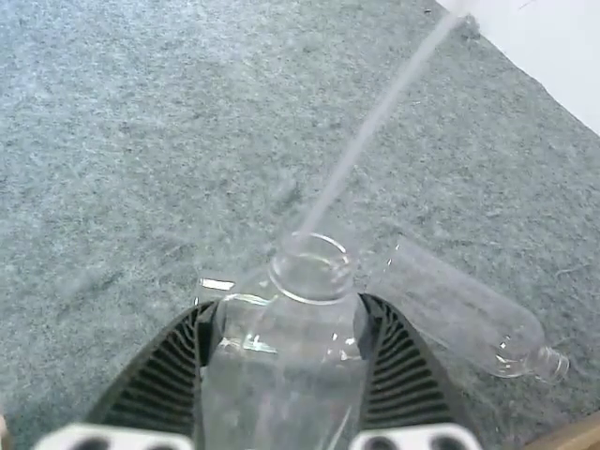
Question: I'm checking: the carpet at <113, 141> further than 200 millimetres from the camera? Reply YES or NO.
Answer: YES

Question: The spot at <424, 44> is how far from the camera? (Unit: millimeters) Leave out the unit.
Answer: 388

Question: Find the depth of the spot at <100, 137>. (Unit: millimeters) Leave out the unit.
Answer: 272

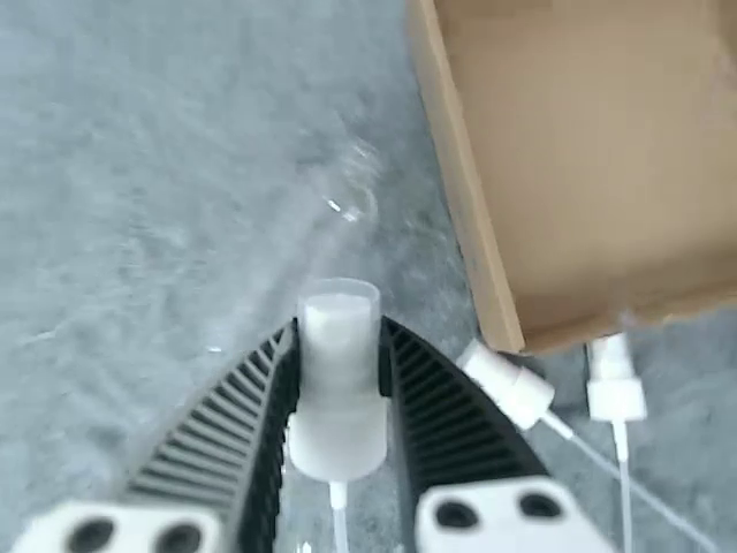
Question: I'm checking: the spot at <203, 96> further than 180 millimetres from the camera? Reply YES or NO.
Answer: YES

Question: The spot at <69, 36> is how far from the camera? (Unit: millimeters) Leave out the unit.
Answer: 330

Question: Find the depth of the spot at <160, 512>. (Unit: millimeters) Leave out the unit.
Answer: 73

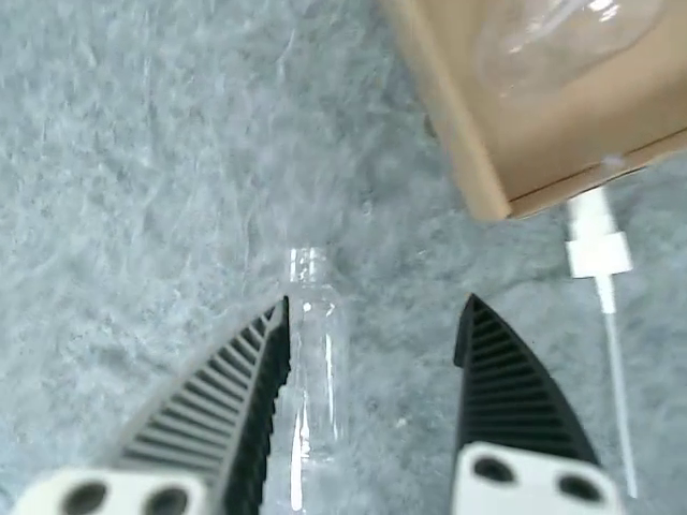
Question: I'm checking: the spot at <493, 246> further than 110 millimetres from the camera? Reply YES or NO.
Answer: YES

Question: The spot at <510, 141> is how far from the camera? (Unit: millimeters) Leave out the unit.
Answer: 228

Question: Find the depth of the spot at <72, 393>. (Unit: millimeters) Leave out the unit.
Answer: 253

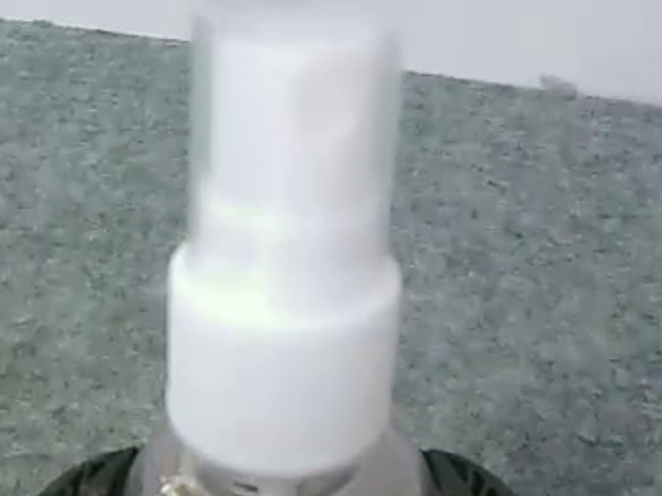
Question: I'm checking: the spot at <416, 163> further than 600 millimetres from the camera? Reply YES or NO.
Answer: NO

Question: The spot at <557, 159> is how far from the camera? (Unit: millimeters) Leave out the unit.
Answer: 391

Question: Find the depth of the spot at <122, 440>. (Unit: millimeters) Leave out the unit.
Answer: 281

